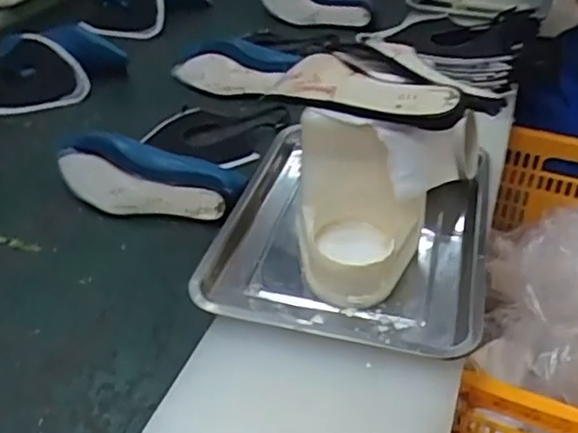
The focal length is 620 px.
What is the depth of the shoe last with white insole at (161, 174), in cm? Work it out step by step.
Edges: (57, 157), (230, 208)
True size: about 24.7 cm
Size in the image = sqrt((230 - 57)^2 + (208 - 157)^2) = 180 px
Distance from the camera = focal length * true size / size in the image = 620 * 24.7 / 180 = 85.1 cm
